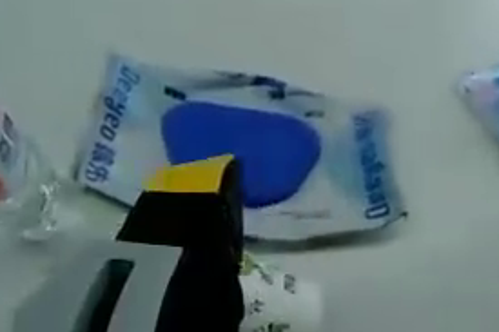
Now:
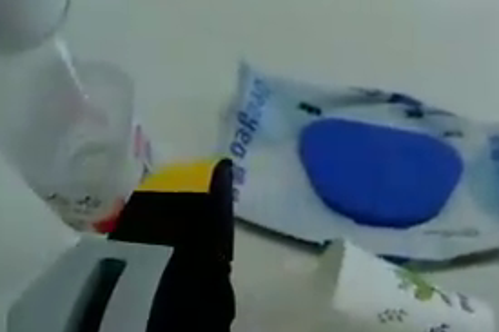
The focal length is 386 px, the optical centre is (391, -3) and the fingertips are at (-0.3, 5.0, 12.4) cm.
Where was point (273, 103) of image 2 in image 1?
[139, 89]
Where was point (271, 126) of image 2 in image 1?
[136, 110]
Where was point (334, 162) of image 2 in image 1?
[194, 144]
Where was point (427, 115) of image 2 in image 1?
[289, 96]
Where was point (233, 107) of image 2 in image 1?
[101, 93]
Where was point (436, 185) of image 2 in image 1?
[292, 166]
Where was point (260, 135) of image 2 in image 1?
[126, 119]
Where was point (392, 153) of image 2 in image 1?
[252, 134]
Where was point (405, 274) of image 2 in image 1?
[245, 254]
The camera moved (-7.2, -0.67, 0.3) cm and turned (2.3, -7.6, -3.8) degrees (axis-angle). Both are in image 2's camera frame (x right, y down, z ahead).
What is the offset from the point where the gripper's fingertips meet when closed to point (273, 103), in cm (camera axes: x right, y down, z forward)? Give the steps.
In image 1: (139, 89)
Lens distortion: too large to triangulate
Depth by eye ≈ 24.1 cm
Right of the camera ≈ -7.8 cm
Down from the camera ≈ 7.0 cm
From the fingertips = (right, down, depth) - fingertips = (-7.8, 7.0, 24.1) - (-0.3, 5.0, 12.4) = (-7.5, 2.0, 11.7) cm
Between the fingers? no
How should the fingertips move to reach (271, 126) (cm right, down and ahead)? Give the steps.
In image 1: (136, 110)
Lens distortion: too large to triangulate
Depth by eye ≈ 22.9 cm
Right of the camera ≈ -7.7 cm
Down from the camera ≈ 8.2 cm
From the fingertips = (right, down, depth) - fingertips = (-7.7, 8.2, 22.9) - (-0.3, 5.0, 12.4) = (-7.4, 3.2, 10.5) cm
Between the fingers? no
